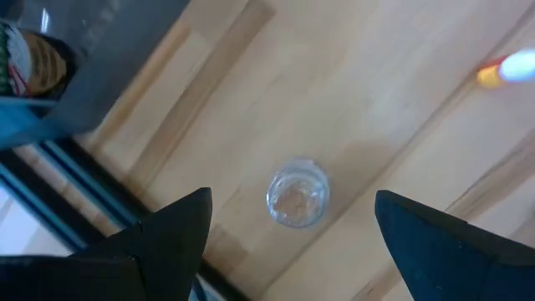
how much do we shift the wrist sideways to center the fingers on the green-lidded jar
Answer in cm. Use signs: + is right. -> -18.3
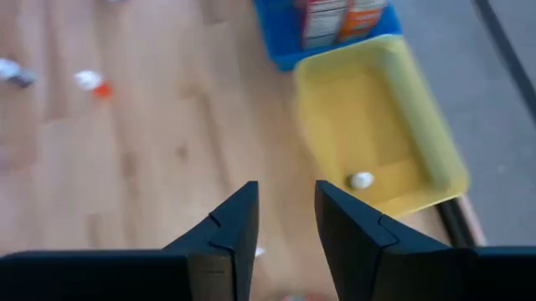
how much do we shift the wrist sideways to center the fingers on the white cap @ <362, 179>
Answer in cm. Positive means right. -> 9.8
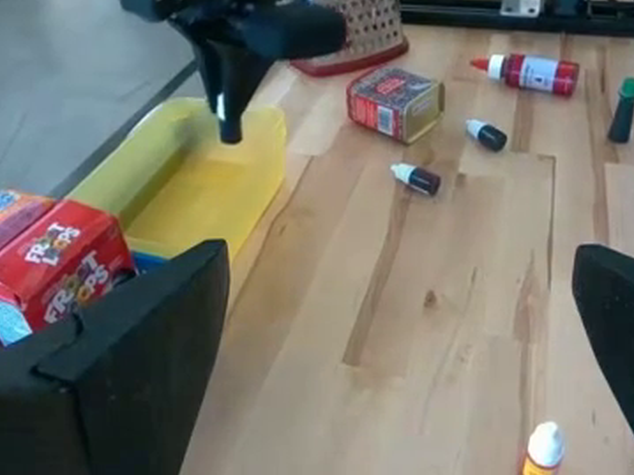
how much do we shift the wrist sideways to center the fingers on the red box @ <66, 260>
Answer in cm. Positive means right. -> -16.4
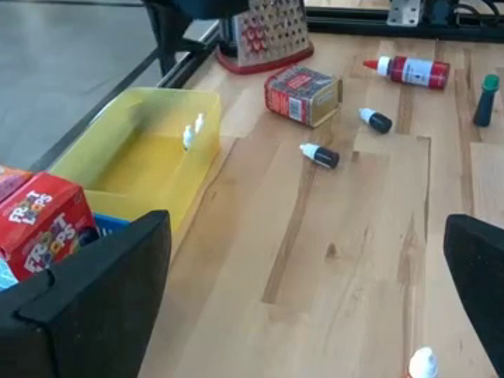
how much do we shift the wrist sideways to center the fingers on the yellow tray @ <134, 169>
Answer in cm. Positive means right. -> -15.2
